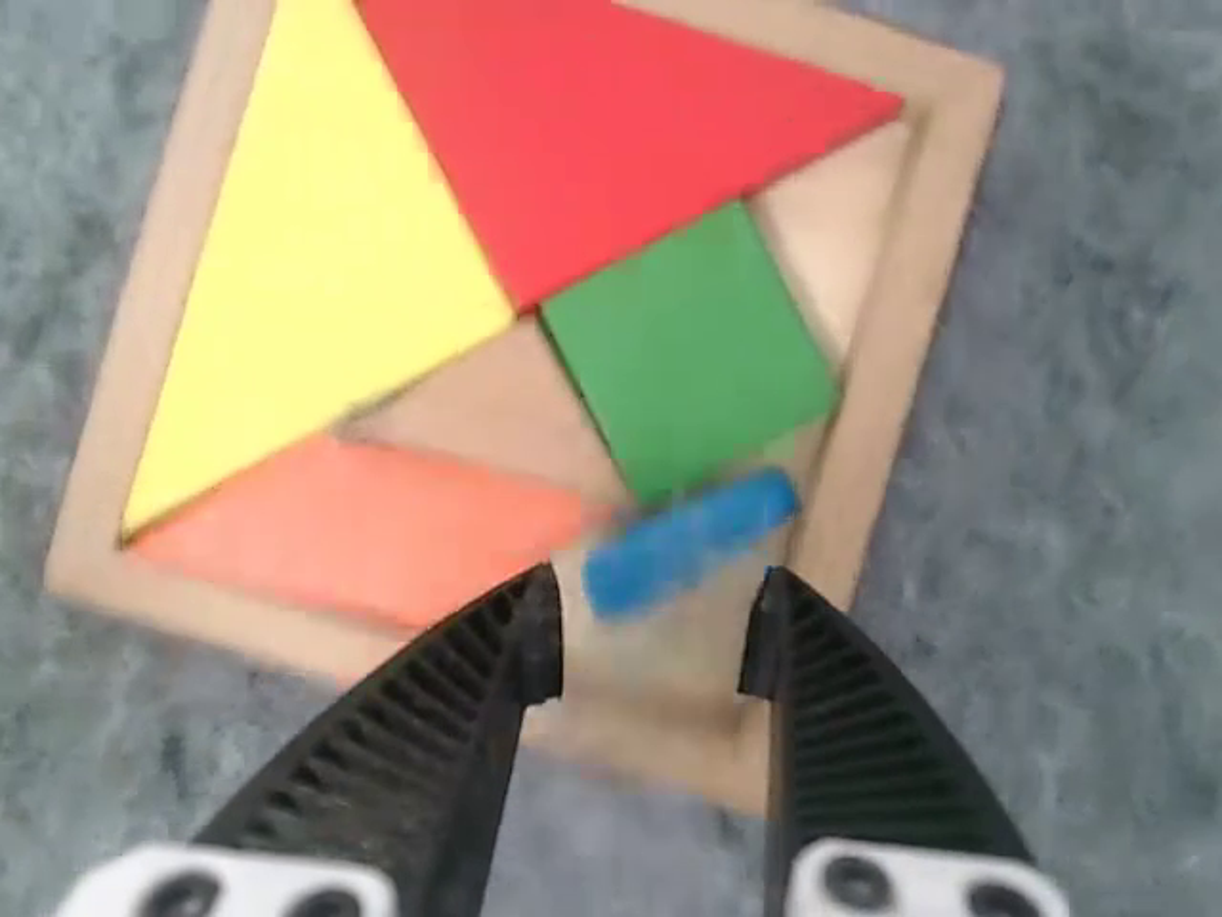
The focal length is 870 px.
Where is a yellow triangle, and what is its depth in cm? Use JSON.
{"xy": [316, 287], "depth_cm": 14.8}
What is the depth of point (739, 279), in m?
0.146
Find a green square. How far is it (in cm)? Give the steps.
Location: (688, 344)
Edges: (638, 254), (749, 463)
Apparent span = √((749 - 638)² + (463 - 254)²) = 237 px
True span ≈ 4.0 cm
Depth = focal length · true span / apparent span = 870 · 4.0 / 237 = 14.7 cm
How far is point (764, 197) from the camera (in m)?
0.147
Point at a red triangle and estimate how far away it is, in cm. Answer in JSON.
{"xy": [592, 125], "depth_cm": 14.6}
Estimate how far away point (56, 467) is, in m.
0.151
